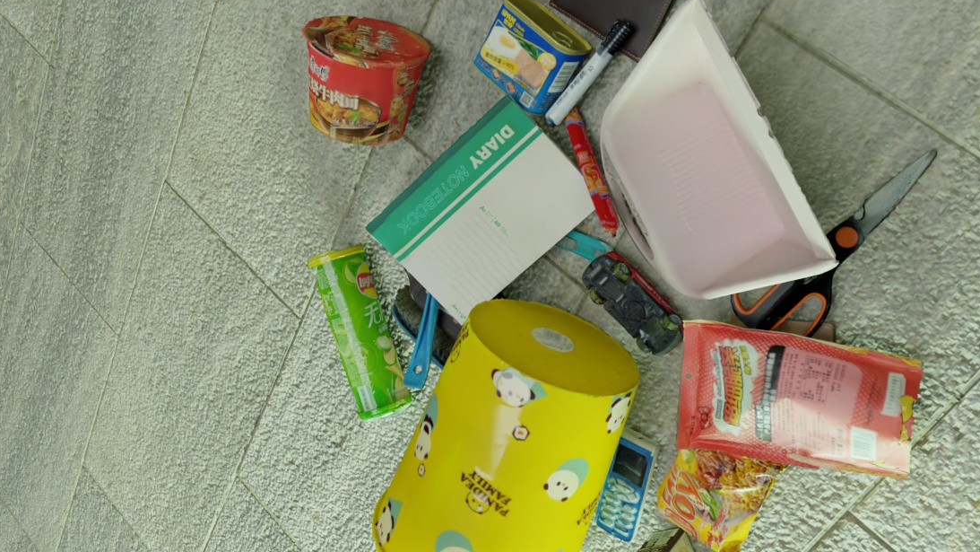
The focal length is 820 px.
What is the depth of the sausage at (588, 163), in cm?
83.8
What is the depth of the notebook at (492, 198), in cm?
86.0
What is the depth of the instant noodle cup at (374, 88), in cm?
92.9
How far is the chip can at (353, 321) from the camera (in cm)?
103.9
